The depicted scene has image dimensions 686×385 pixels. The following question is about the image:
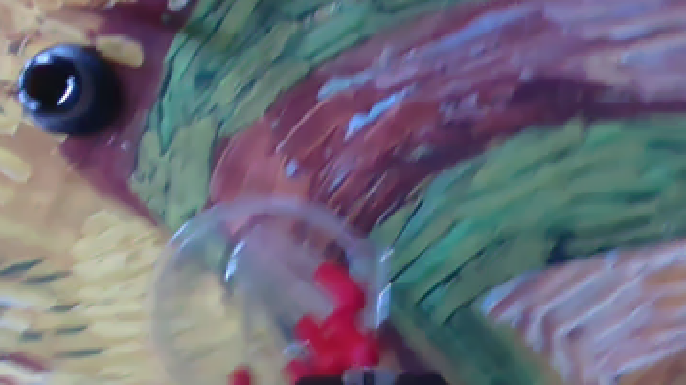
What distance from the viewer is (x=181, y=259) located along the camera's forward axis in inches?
16.91

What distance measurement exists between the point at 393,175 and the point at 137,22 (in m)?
0.147

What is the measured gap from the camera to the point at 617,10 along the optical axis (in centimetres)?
42.0

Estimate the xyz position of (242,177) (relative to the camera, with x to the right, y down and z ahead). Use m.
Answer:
(-0.049, -0.008, 0.428)

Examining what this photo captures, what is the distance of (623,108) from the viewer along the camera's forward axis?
0.421 m

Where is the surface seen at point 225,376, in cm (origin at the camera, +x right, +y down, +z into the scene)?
(-5.7, 8.9, 43.0)

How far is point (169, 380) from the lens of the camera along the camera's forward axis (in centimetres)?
43.1

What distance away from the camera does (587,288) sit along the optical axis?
1.391 ft

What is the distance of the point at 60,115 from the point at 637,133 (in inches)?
10.92

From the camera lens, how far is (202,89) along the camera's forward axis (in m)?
0.428

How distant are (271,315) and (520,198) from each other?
0.135m

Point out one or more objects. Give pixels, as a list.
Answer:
- red droppers (328,326)
- clear glass (198,297)

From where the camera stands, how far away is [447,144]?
1.393 feet

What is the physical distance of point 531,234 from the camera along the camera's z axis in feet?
1.392

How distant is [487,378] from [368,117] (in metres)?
0.140
